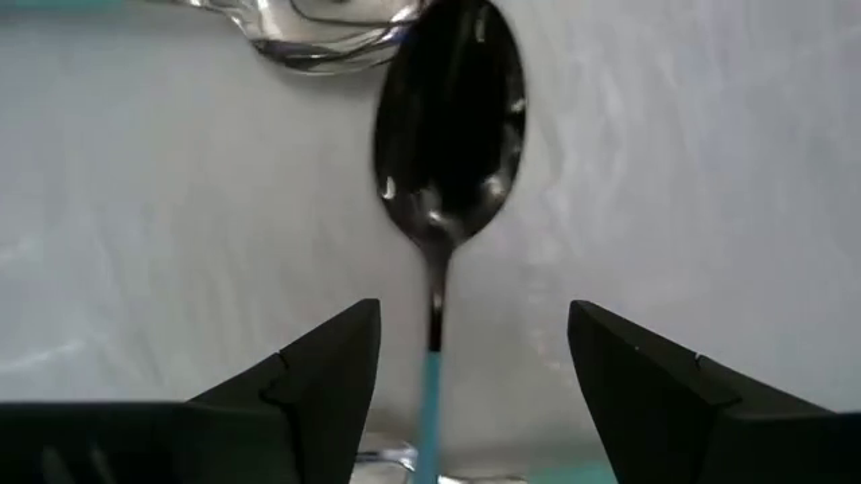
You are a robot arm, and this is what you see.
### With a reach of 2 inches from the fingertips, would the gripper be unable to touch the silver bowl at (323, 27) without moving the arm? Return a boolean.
True

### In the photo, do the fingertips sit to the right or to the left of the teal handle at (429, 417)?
Right

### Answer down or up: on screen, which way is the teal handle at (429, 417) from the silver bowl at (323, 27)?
Down

